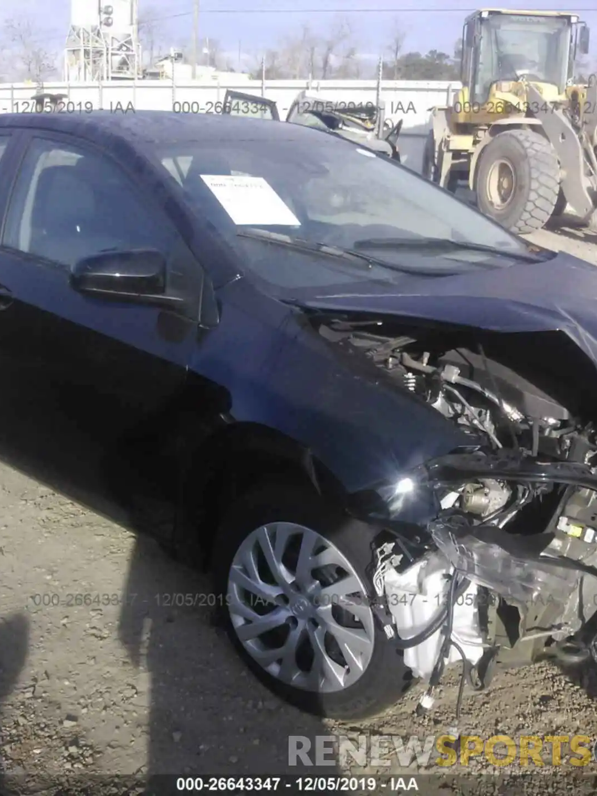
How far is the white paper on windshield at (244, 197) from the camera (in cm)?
301.8
